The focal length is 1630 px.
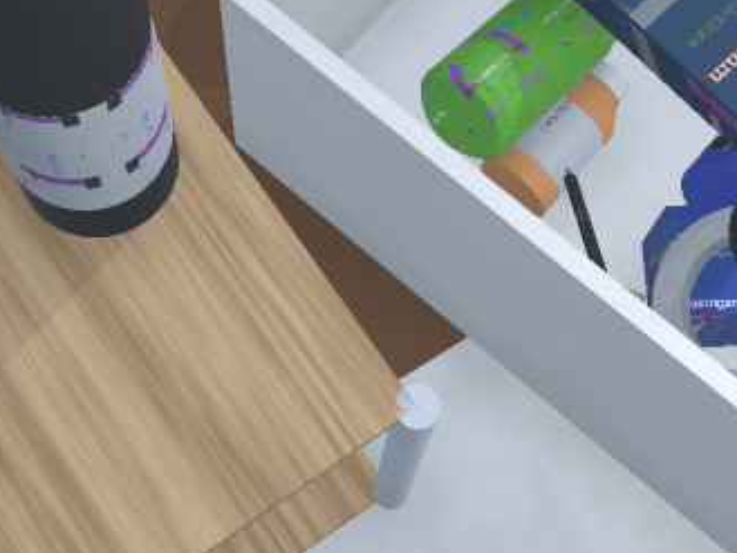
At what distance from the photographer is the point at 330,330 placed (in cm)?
75.1

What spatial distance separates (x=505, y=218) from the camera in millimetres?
796

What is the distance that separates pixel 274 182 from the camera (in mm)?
1030

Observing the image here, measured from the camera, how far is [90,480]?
28.64 inches

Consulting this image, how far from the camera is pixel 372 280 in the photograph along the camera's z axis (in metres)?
1.01

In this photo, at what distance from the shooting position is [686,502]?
37.55 inches
